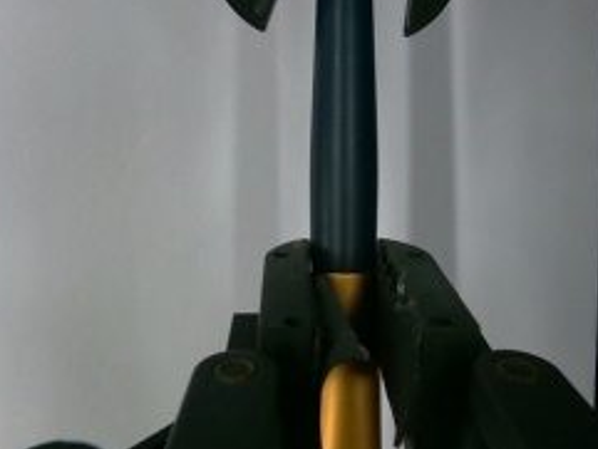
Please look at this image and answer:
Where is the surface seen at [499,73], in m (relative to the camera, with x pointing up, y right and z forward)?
(0.043, 0.058, 0.156)

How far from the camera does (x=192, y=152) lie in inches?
6.85

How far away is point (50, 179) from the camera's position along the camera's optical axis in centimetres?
18.4

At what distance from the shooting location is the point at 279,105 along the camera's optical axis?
0.551 feet

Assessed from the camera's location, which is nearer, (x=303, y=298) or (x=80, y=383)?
(x=303, y=298)

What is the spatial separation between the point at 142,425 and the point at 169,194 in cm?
8.0

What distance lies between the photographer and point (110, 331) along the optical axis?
18.2 centimetres

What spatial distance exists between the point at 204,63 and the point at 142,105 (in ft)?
0.081

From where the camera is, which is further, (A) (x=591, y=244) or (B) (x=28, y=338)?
(B) (x=28, y=338)

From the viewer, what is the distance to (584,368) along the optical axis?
15.5cm

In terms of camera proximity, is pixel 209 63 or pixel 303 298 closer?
pixel 303 298

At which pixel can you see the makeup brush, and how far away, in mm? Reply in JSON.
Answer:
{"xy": [343, 137], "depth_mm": 89}

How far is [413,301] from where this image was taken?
0.242 ft

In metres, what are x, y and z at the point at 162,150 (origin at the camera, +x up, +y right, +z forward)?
(0.024, -0.044, 0.176)

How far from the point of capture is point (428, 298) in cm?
7.4

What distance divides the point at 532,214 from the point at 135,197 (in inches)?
4.88

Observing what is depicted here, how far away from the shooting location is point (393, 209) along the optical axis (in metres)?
0.163

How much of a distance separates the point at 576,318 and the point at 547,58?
7.5 cm
